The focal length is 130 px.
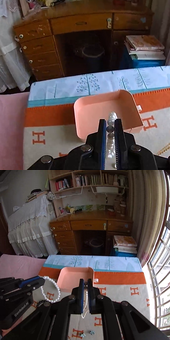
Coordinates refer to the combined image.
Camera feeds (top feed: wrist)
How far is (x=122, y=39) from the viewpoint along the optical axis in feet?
3.39

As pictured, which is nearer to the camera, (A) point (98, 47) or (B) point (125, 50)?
(B) point (125, 50)

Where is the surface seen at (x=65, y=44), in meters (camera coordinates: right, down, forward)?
(-0.228, -0.437, 1.354)

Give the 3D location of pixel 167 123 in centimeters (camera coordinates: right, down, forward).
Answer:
(25.6, 12.2, 33.3)

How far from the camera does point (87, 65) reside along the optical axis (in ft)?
4.56

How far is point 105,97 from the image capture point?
0.40m

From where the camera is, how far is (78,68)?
148.8cm

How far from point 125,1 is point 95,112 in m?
1.19

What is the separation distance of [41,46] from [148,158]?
118.2 centimetres

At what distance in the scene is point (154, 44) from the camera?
78.3 cm

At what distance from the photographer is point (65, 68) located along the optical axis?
1408 mm

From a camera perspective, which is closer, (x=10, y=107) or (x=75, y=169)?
(x=75, y=169)

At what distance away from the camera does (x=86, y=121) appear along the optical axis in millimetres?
379

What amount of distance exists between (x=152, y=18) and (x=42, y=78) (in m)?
1.27

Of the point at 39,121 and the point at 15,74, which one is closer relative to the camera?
the point at 39,121

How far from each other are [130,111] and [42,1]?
4.487 ft

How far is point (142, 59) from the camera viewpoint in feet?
2.62
